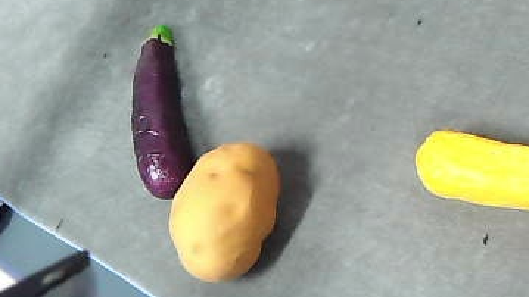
Width-wise, the potato at pixel 221,222 comes in at 6 cm.
The longest measurement of the potato at pixel 221,222 is around 9 cm.
